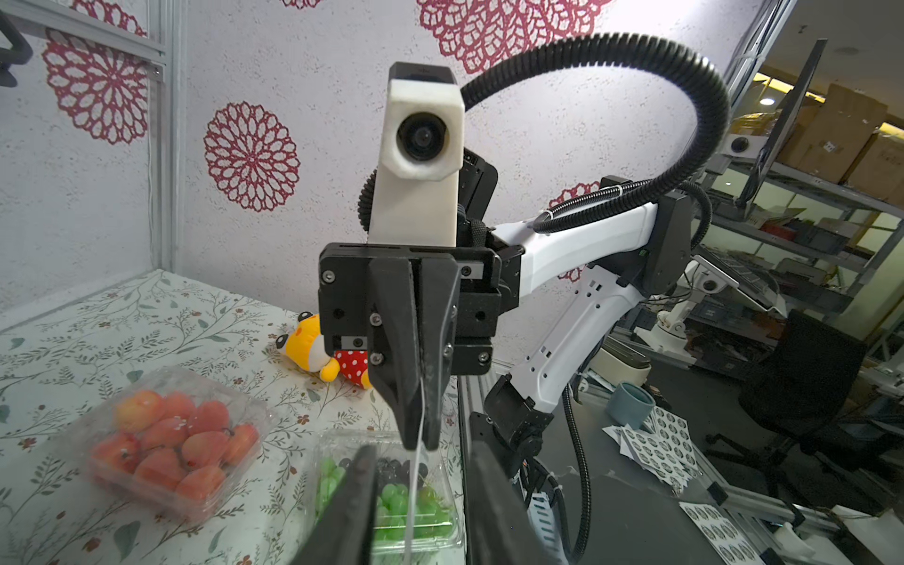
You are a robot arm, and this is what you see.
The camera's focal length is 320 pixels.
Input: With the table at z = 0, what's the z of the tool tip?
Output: 32.7 centimetres
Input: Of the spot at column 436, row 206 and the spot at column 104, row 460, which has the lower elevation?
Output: the spot at column 104, row 460
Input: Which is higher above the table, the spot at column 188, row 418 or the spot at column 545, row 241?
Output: the spot at column 545, row 241
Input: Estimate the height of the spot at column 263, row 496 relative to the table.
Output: 0.0 centimetres
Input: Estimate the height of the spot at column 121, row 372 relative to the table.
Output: 0.0 centimetres
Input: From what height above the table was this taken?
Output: 40.5 centimetres
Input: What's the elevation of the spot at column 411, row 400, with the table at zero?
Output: 32.7 centimetres
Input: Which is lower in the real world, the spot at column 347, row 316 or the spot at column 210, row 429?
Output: the spot at column 210, row 429
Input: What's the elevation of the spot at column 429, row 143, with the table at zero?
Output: 40.6 centimetres
